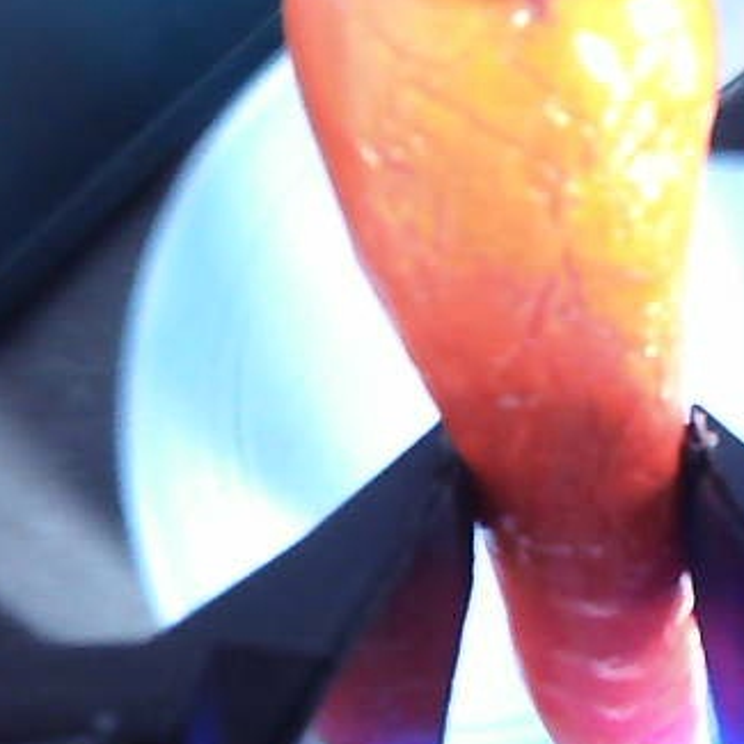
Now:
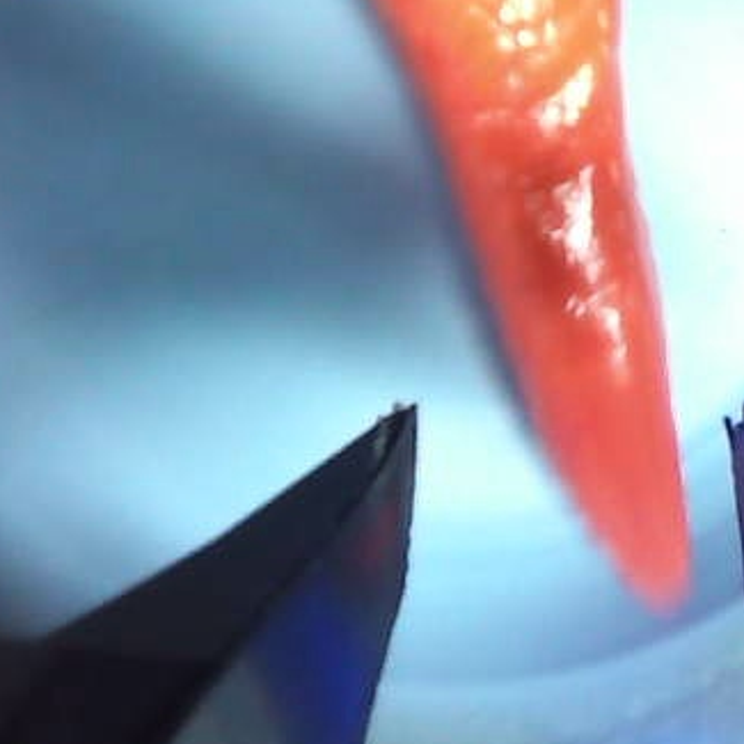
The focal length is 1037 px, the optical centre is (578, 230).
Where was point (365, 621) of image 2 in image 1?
on the gripper
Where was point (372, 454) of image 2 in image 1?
on the gripper
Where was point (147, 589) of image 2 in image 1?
on the gripper
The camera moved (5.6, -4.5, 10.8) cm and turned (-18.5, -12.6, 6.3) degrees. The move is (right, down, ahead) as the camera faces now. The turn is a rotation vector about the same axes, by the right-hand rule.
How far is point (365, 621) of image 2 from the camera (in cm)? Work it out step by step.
Match in image 1: it moves with the camera, so can't triangulate
Depth by eye ≈ 8.2 cm
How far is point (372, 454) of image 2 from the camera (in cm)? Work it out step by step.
Match in image 1: it moves with the camera, so can't triangulate
Depth by eye ≈ 10.2 cm
